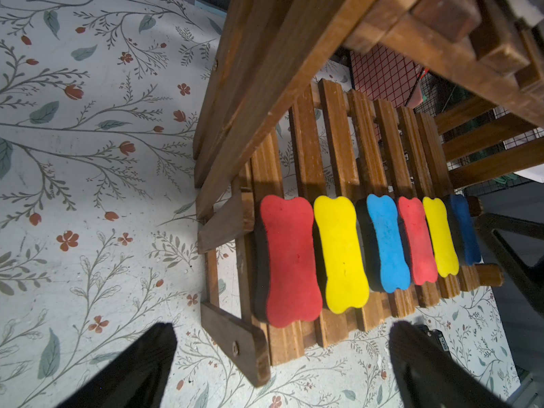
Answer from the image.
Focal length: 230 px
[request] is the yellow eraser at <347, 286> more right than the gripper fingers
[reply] Yes
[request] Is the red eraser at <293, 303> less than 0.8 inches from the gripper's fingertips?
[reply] No
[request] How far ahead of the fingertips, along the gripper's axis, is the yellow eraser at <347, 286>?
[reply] ~4.7 centimeters
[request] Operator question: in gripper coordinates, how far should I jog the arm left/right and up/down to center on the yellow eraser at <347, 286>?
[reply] Right: 4.5 centimeters; down: 2.3 centimeters
